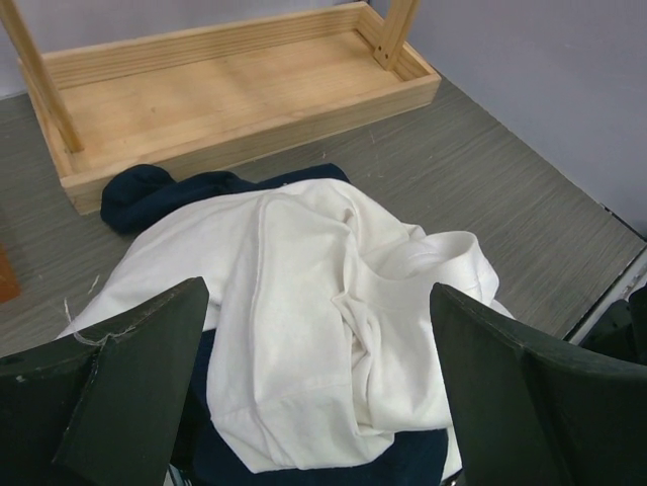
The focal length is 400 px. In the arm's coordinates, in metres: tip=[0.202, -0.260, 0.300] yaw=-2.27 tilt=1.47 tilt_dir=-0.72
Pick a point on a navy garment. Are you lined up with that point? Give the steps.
Navy garment: pixel (143, 194)
Spot straight below the gripper: (293, 361)
Offset right in the picture ≈ -0.162 m
Offset up in the picture ≈ 0.218 m
Picture right, in the arm's axes = (cos(yaw), sin(yaw)) = (cos(-2.27), sin(-2.27)) = (-0.644, -0.765)
Picture up, in the arm's axes = (-sin(yaw), cos(yaw)) = (0.765, -0.644)
Move = offset right · picture right + offset up · picture up = -0.162 · (-0.644, -0.765) + 0.218 · (0.765, -0.644) = (0.271, -0.016) m
Target = tip + move = (0.202, -0.260) + (0.271, -0.016) = (0.473, -0.276) m
Length of the move = √(0.271² + (-0.016)²) = 0.271 m
Lined up (within 0.02 m)? 0.271 ≥ 0.02, so no
